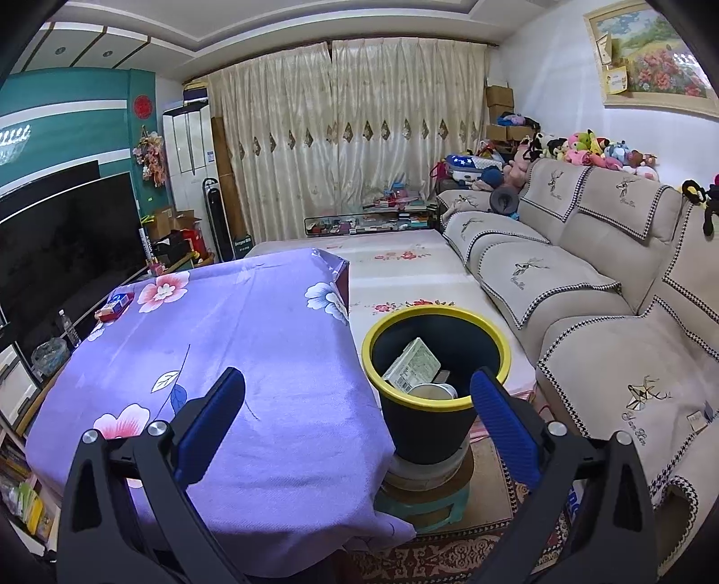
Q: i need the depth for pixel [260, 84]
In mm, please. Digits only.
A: 2185
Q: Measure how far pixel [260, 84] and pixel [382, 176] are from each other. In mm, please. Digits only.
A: 1724
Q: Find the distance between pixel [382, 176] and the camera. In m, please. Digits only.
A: 2.745
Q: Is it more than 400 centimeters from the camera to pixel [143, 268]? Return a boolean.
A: False
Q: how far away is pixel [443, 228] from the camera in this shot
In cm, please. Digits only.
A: 226.8
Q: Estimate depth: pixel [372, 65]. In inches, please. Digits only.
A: 82.4
